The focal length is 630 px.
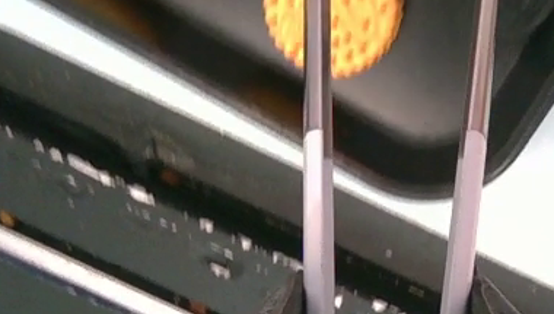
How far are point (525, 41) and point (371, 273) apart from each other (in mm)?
117

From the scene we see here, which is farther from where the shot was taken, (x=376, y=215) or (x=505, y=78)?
(x=376, y=215)

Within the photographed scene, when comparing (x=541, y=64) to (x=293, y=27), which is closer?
(x=541, y=64)

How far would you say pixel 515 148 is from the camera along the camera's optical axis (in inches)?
7.98

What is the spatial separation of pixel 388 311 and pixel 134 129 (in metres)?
0.13

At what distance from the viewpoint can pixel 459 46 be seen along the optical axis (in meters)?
0.22

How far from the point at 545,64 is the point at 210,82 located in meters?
0.12

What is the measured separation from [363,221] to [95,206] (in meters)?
0.12

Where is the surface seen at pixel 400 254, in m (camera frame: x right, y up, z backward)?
(0.052, -0.041, -0.258)

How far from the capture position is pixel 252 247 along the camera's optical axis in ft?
0.89

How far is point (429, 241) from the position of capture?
25.1 centimetres

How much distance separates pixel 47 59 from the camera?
0.28 meters

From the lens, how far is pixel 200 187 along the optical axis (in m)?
0.28

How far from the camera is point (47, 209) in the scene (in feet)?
0.96

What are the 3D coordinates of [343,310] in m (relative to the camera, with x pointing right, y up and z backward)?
(0.029, -0.066, -0.267)

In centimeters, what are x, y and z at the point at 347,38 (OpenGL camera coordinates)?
(2.5, 4.1, -22.2)

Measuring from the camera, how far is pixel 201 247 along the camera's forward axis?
27.8 cm

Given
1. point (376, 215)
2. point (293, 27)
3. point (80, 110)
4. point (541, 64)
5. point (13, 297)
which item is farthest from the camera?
point (13, 297)

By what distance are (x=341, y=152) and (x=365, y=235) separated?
1.99 inches

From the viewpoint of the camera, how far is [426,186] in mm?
219

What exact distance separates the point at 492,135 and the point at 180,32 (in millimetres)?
118

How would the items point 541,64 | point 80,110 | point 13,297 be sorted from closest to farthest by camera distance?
point 541,64, point 80,110, point 13,297
